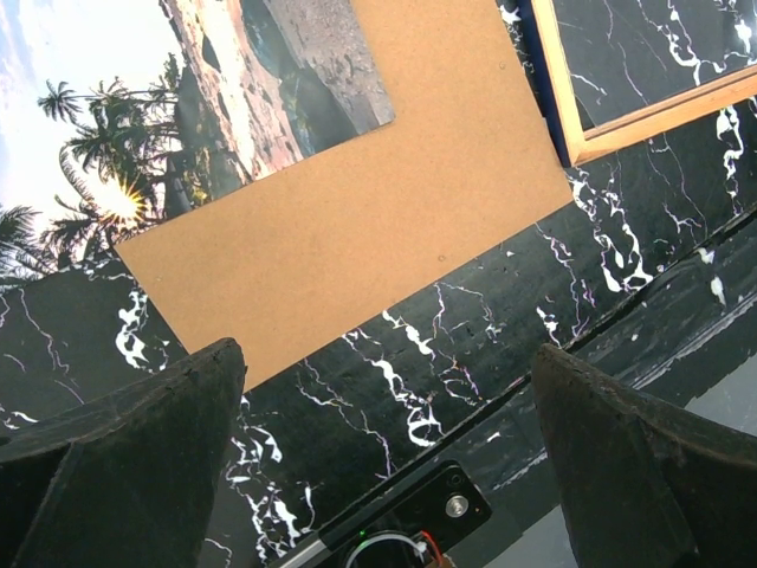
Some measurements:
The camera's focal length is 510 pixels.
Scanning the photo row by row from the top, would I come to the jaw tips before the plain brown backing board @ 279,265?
no
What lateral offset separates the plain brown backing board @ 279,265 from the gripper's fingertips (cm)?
7.7 centimeters left
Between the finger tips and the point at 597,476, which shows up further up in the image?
the finger tips
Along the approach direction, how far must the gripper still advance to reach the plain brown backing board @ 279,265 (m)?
0.157 meters
